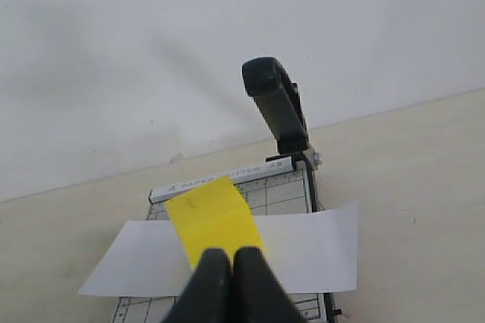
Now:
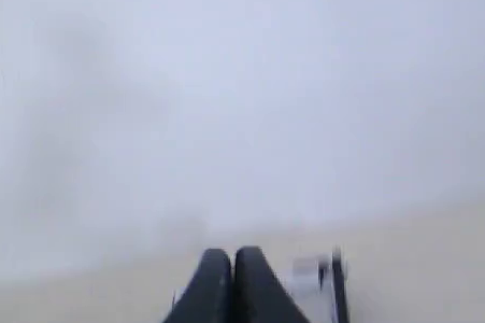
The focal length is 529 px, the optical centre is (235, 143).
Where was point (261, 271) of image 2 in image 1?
on the gripper
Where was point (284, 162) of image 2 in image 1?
hidden
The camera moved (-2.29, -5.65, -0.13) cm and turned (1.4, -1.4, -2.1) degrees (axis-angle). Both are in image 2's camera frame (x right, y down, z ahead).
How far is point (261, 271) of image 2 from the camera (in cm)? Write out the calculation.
In image 1: it moves with the camera, so can't triangulate
Estimated depth ≈ 10.4 cm
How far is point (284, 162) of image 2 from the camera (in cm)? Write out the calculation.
In image 1: hidden, so can't triangulate
Estimated depth ≈ 54.7 cm
